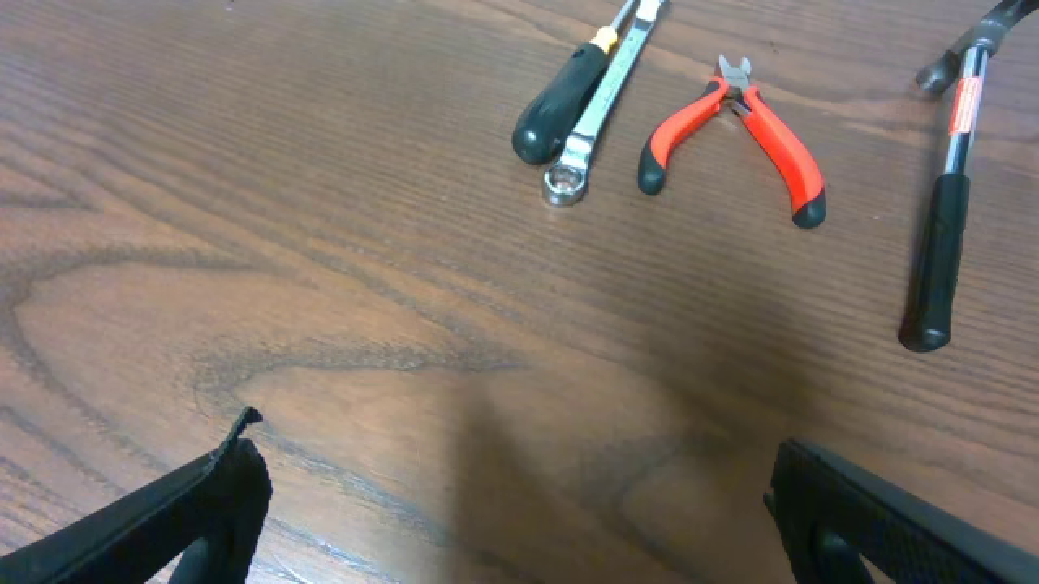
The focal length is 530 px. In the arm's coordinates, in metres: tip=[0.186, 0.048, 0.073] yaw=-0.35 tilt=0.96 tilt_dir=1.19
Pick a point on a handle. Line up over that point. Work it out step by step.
Handle: at (926, 333)
Where the gripper would land: (504, 531)
Offset right in the image ≈ 0.159 m
Offset up in the image ≈ 0.069 m
Image right, in the arm's axes = (cos(yaw), sin(yaw)) = (cos(-0.35), sin(-0.35)) = (0.939, -0.343)
Image up, in the arm's axes = (-sin(yaw), cos(yaw)) = (0.343, 0.939)
Move = offset right × image right + offset up × image up = 0.159 × (0.939, -0.343) + 0.069 × (0.343, 0.939) = (0.173, 0.010) m
Target = tip + move = (0.186, 0.048) + (0.173, 0.010) = (0.359, 0.058) m
Distance to move = √(0.173² + 0.010²) = 0.173 m
Lined up before the move (within 0.02 m)? 0.173 ≥ 0.02, so no
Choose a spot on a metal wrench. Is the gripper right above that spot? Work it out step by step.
Metal wrench: at (569, 172)
Where the gripper would land: (504, 531)
Offset right in the image ≈ 0.025 m
Offset up in the image ≈ 0.143 m
Image right, in the arm's axes = (cos(yaw), sin(yaw)) = (cos(-0.35), sin(-0.35)) = (0.939, -0.343)
Image up, in the arm's axes = (-sin(yaw), cos(yaw)) = (0.343, 0.939)
Move = offset right × image right + offset up × image up = 0.025 × (0.939, -0.343) + 0.143 × (0.343, 0.939) = (0.073, 0.126) m
Target = tip + move = (0.186, 0.048) + (0.073, 0.126) = (0.259, 0.174) m
Distance to move = √(0.073² + 0.126²) = 0.146 m
Lined up (within 0.02 m)? 0.146 ≥ 0.02, so no
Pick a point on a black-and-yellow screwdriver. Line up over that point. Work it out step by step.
Black-and-yellow screwdriver: at (549, 115)
Where the gripper would land: (504, 531)
Offset right in the image ≈ 0.017 m
Offset up in the image ≈ 0.168 m
Image right, in the arm's axes = (cos(yaw), sin(yaw)) = (cos(-0.35), sin(-0.35)) = (0.939, -0.343)
Image up, in the arm's axes = (-sin(yaw), cos(yaw)) = (0.343, 0.939)
Move = offset right × image right + offset up × image up = 0.017 × (0.939, -0.343) + 0.168 × (0.343, 0.939) = (0.074, 0.152) m
Target = tip + move = (0.186, 0.048) + (0.074, 0.152) = (0.260, 0.200) m
Distance to move = √(0.074² + 0.152²) = 0.169 m
Lined up before the move (within 0.02 m)? 0.169 ≥ 0.02, so no
